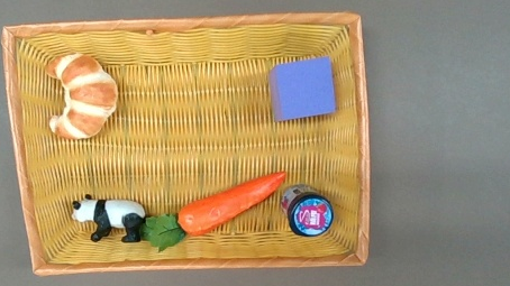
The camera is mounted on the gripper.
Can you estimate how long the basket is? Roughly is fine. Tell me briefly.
The longest measurement of the basket is around 16 in.
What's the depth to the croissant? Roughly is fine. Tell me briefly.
The scene depth at the croissant is 19 in.
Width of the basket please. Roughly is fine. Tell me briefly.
The width across the basket works out to 11 in.
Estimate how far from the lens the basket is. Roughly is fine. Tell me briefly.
From the lens, the basket is about 21 in away.
